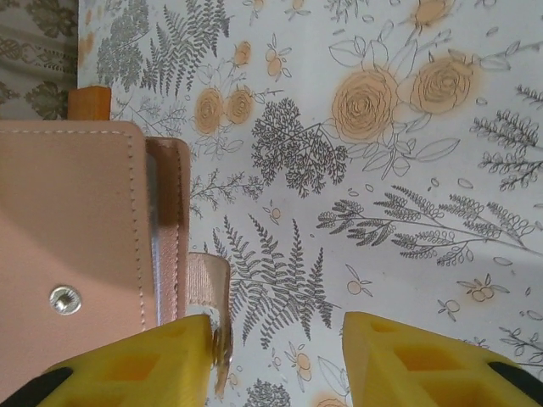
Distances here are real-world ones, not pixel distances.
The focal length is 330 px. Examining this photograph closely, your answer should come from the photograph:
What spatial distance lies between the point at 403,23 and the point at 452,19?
2.4cm

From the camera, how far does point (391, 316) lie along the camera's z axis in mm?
176

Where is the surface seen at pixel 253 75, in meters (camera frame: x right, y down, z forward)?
(-0.015, -0.095, 0.246)

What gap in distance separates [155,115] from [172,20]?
94mm

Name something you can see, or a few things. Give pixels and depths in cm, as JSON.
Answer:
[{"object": "card holder", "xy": [76, 229], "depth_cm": 8.6}]

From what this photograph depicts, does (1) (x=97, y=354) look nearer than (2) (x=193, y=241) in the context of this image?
Yes

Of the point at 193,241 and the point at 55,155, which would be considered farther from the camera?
the point at 193,241

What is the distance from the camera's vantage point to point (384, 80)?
177 mm

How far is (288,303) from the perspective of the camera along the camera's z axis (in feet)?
0.739

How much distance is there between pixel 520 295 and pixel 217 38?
0.269 metres

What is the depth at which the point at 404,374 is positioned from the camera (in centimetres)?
6.0

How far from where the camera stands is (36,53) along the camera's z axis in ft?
1.789

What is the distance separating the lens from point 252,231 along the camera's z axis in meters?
0.249

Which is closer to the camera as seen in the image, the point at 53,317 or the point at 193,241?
the point at 53,317

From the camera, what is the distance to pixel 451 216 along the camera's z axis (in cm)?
15.5

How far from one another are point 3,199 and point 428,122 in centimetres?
16.9

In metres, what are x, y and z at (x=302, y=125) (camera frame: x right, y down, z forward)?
(0.018, -0.051, 0.215)

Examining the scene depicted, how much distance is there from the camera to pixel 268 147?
0.236m
